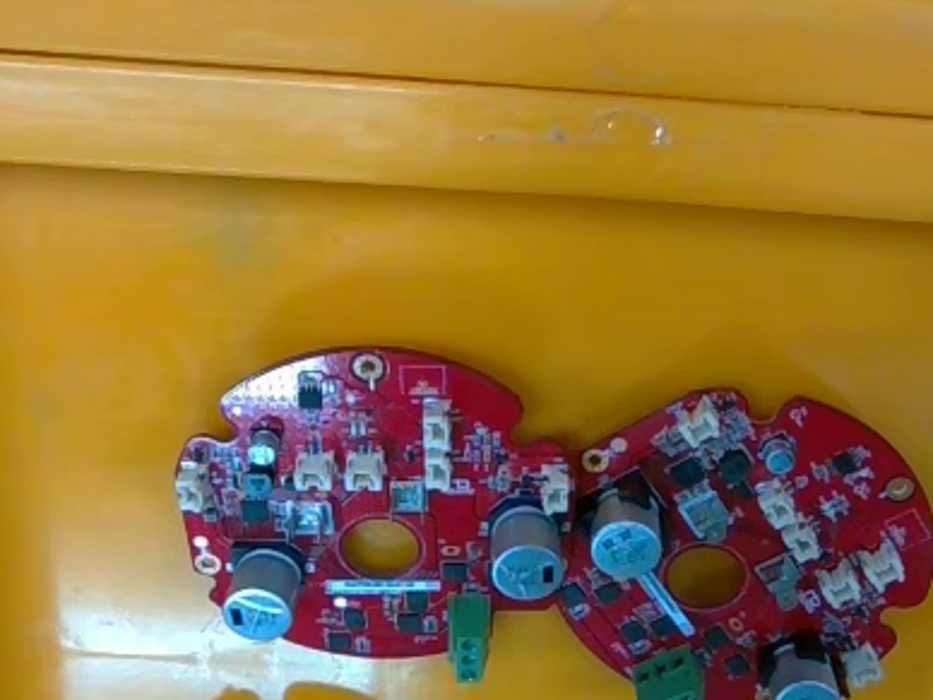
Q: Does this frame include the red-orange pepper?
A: No.
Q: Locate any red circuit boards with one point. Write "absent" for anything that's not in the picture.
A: (371, 525)
